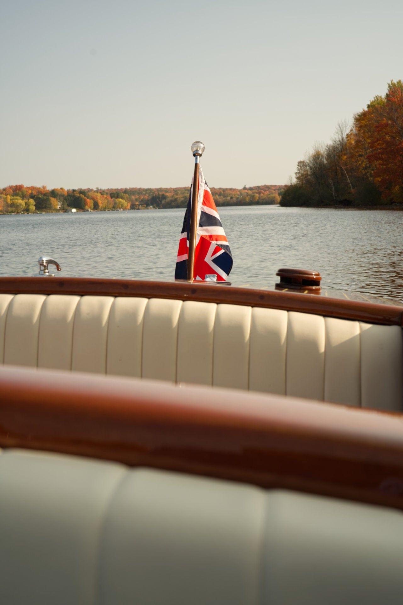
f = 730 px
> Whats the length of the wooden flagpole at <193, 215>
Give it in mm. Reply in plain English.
From one end to the other, the wooden flagpole at <193, 215> is roughly 589 millimeters.
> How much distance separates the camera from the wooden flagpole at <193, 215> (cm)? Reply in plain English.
Measured from the camera, the wooden flagpole at <193, 215> is 309.3 centimeters away.
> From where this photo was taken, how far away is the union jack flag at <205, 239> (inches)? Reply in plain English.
The estimated depth of the union jack flag at <205, 239> from the camera is 125.2 inches.
